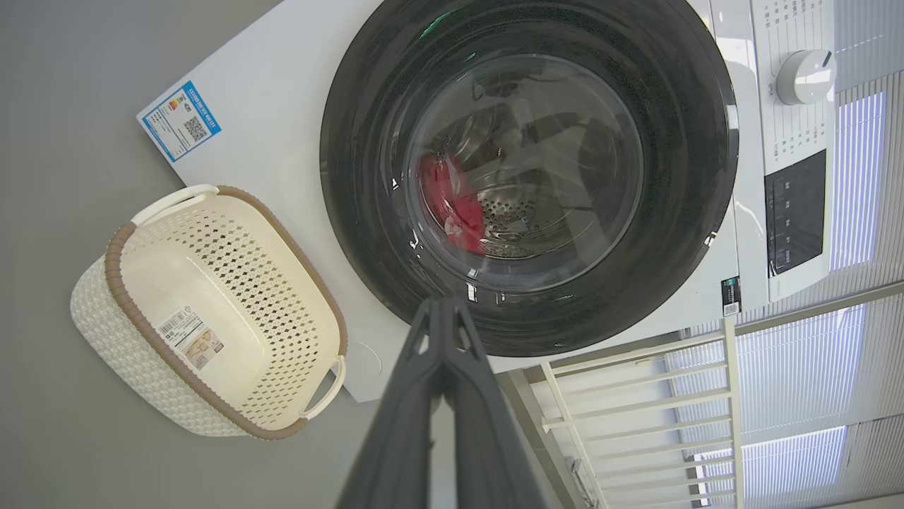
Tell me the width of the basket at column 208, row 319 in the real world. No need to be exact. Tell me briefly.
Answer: About 11 inches, judging by the image.
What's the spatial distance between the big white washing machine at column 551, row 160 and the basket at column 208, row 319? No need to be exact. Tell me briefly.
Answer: Somewhere around 20 inches.
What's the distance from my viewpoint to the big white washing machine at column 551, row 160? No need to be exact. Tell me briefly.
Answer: About 17 inches.
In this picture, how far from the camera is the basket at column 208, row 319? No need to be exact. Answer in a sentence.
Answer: I'd say 18 inches.
